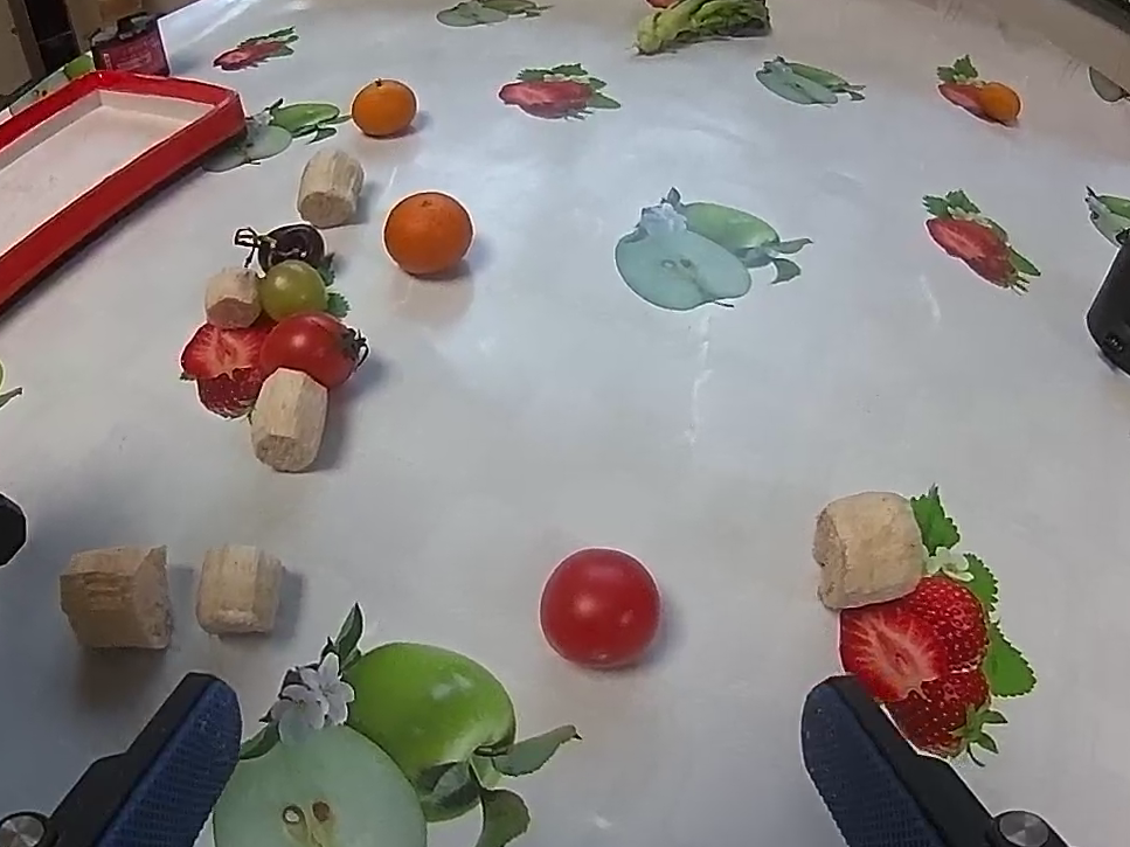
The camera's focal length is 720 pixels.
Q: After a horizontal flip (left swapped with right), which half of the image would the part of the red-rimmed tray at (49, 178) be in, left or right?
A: right
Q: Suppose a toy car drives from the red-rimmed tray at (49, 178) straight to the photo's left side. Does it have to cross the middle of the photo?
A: no
